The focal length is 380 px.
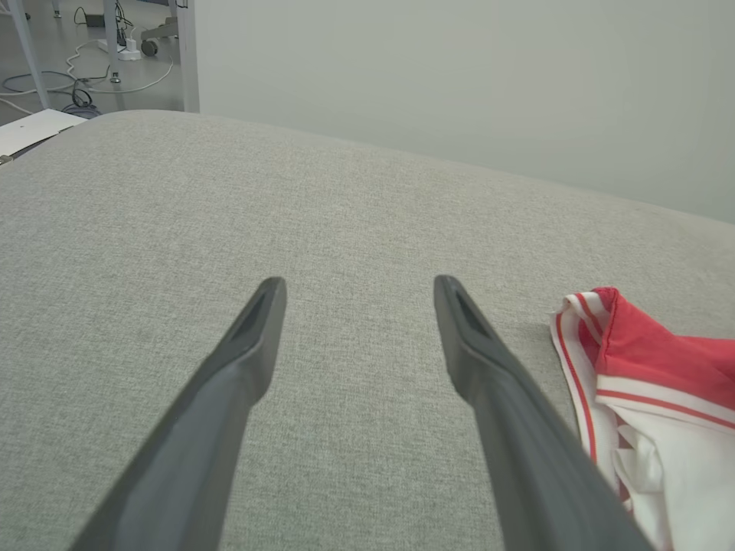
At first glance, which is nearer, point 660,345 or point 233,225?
point 660,345

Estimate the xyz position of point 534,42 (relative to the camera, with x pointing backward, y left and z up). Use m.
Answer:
(-0.589, -0.266, 0.373)

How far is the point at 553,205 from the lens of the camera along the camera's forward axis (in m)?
0.426

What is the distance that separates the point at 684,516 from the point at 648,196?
0.750 metres

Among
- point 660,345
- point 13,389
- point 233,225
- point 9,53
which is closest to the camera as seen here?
point 13,389

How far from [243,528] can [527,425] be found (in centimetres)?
15.4

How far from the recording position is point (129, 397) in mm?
184

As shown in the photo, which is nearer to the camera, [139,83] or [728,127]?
[728,127]

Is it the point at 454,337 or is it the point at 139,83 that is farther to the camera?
the point at 139,83

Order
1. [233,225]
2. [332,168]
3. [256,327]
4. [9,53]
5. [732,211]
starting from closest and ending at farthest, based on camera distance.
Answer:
[256,327]
[233,225]
[332,168]
[732,211]
[9,53]

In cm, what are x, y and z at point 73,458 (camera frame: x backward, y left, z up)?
(-16.1, 13.4, -8.4)

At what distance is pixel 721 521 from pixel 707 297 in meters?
0.226

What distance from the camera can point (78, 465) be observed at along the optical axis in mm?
160

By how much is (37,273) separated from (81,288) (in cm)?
3.4

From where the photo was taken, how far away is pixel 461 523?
0.185 metres

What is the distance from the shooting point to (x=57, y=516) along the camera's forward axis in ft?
0.481

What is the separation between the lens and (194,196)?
30.2 centimetres

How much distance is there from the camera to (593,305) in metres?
0.237

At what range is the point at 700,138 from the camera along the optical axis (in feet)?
2.233

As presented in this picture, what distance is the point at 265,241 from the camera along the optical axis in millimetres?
279

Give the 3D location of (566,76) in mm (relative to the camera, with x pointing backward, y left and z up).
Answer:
(-622, -332, 332)

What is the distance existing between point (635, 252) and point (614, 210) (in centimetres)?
10.2

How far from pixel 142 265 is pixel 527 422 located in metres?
0.250
